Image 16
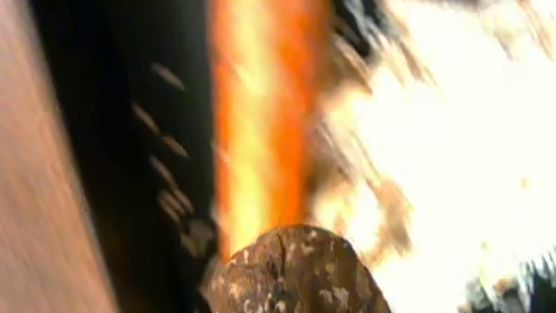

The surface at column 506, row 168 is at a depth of 0.169 metres.
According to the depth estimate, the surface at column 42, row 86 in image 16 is 0.173 metres from the camera.
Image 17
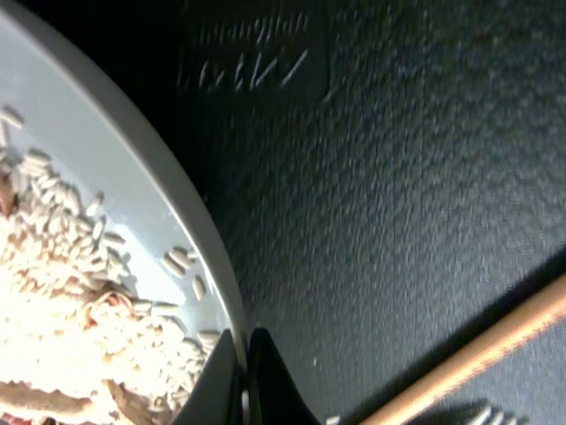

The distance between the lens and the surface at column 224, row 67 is 0.088 metres.
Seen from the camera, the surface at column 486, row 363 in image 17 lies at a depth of 0.128 metres.
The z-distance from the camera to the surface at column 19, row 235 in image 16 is 0.180 metres.
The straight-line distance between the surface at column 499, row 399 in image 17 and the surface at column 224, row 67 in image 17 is 0.140 metres.
